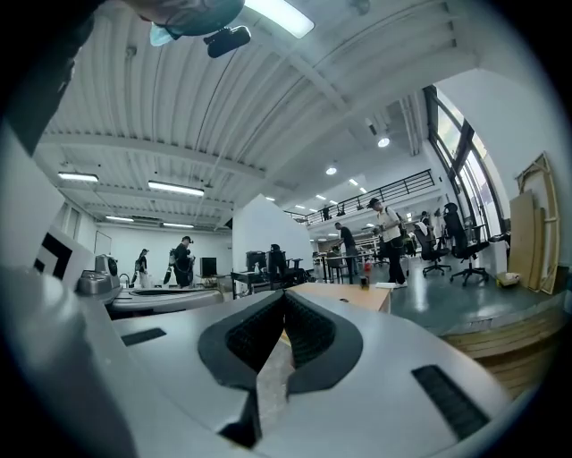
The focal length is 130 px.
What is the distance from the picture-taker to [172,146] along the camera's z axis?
156.2 cm

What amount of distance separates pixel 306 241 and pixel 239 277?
4.32m

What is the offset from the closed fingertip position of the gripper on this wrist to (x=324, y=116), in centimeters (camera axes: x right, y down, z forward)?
(53.1, -154.0, 139.4)

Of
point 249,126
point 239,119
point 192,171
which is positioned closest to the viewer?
point 239,119

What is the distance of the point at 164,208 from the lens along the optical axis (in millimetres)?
3686

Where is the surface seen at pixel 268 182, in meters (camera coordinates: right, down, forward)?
(-0.362, -0.907, 2.680)

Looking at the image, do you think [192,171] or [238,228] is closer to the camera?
[192,171]

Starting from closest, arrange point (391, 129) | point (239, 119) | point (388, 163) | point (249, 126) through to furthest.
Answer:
point (239, 119)
point (249, 126)
point (391, 129)
point (388, 163)

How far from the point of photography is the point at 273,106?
1.36m

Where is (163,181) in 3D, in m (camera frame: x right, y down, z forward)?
(-2.757, -1.010, 2.317)

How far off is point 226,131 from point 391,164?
6830mm

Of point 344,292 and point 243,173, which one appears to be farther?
point 243,173

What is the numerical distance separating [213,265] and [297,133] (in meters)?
3.53

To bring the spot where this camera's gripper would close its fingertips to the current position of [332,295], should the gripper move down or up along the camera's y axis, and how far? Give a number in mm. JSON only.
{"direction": "down", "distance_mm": 527}

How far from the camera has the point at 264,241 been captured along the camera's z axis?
4389 millimetres

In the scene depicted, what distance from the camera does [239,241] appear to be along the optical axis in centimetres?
374.2

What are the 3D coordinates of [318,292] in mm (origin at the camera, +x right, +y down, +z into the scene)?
(301, 620, 1162)

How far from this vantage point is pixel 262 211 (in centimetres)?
478.4

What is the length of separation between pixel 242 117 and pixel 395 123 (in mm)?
5529

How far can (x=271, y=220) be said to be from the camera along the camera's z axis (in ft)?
16.36

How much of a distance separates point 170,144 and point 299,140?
2072mm

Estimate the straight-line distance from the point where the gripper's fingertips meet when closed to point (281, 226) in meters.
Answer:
5.24

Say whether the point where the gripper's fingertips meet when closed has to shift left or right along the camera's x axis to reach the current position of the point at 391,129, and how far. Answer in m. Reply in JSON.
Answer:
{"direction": "right", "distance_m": 4.060}

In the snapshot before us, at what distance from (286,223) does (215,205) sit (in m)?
2.90

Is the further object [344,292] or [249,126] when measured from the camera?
[249,126]

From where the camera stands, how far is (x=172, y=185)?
6.975 feet

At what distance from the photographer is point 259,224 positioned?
4.50 meters
